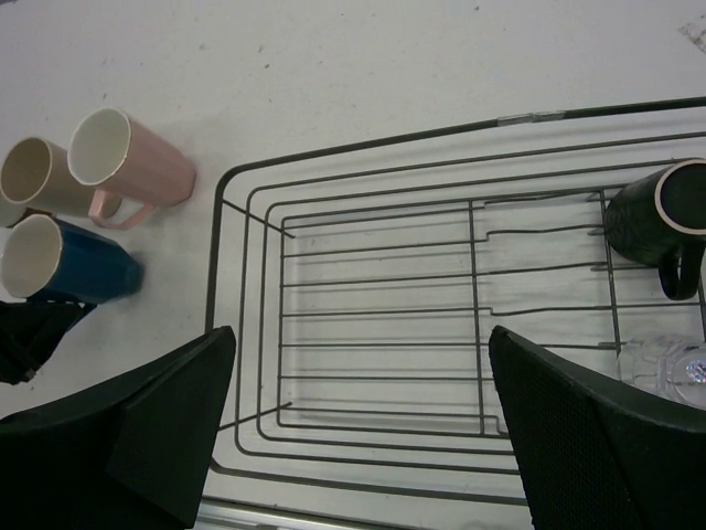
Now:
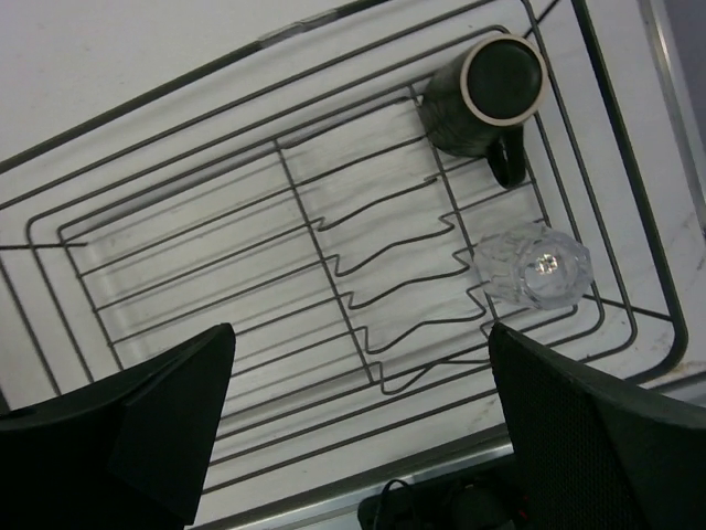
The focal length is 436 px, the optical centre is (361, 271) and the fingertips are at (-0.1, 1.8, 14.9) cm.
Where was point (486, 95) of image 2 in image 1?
[677, 205]
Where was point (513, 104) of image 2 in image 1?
[702, 217]
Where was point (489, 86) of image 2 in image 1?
[681, 198]
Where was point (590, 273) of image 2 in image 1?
out of view
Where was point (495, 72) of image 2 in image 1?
[691, 188]
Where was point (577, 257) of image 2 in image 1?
out of view
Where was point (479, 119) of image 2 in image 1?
[665, 224]
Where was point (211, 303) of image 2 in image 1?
[366, 314]
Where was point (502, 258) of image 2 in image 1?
[650, 360]
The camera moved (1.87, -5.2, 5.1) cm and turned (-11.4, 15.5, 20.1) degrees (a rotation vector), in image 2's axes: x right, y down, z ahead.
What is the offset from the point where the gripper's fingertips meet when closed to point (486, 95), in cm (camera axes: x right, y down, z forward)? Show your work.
Same point in image 1: (677, 205)
Lens distortion: small
Corrected for the turn = (677, 205) rotated by (11.4, -15.5, -20.1) degrees = (489, 48)
Disparity in y = 48 - 95 = -47 px
Pixels from centre = 48 - 271 = -223 px
Depth = (focal length * move down - pixels from centre * move ahead) / disparity = (436 * (-5.2) - (-223) * 5.1) / (-47) = (-2267.2 - (-1137.3)) / (-47) = -1129.9 / (-47) = 24.0 cm
Right of the camera = (x - centre x) * depth / focal length = (486 - 361) * 24.0 / 436 = 6.9 cm
Down from the camera = (y - centre y) * depth / focal length = (95 - 271) * 24.0 / 436 = -9.7 cm
Offset = (right, down, depth) - fingertips = (6.9, -9.7, 24.0) - (-0.1, 1.8, 14.9) = (7.0, -11.5, 9.1) cm
Between the fingers? no
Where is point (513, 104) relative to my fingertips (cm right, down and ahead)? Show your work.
Same point in image 1: (702, 217)
Lens distortion: small
Corrected for the turn = (702, 217) rotated by (11.4, -15.5, -20.1) degrees = (510, 54)
Disparity in y = 54 - 104 = -50 px
Pixels from centre = 54 - 271 = -217 px
Depth = (focal length * move down - pixels from centre * move ahead) / disparity = (436 * (-5.2) - (-217) * 5.1) / (-50) = (-2267.2 - (-1106.7)) / (-50) = -1160.5 / (-50) = 23.2 cm
Right of the camera ≈ 8.2 cm
Down from the camera ≈ -9.0 cm
Offset = (right, down, depth) - fingertips = (8.2, -9.0, 23.2) - (-0.1, 1.8, 14.9) = (8.3, -10.8, 8.3) cm
Between the fingers? no
